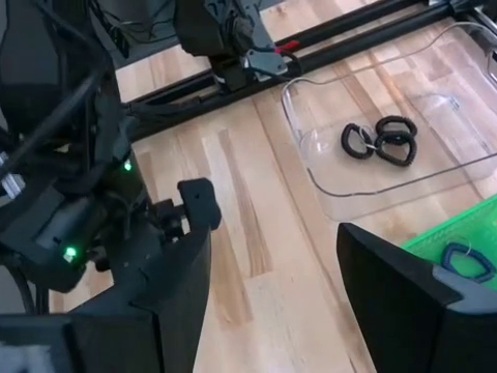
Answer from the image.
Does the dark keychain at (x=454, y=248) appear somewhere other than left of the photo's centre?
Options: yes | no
yes

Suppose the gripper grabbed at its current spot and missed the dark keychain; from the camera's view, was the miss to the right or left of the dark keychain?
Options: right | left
left

